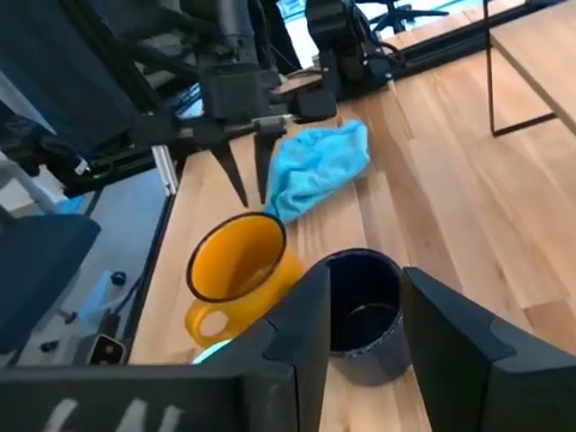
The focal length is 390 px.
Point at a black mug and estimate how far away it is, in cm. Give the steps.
Position in the image: (372, 370)
Endpoints: (357, 248), (375, 385)
Apparent size = sqrt((375 - 357)^2 + (385 - 248)^2) = 138 px
Real size ≈ 12.3 cm
Distance = focal length * real size / apparent size = 390 * 12.3 / 138 = 34.8 cm
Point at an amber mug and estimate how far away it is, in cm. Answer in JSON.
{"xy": [245, 268], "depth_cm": 44.3}
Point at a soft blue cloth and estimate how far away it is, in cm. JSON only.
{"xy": [322, 157], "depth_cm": 56.7}
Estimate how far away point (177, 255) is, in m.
0.579
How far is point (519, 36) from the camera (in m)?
0.390
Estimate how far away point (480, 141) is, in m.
0.524
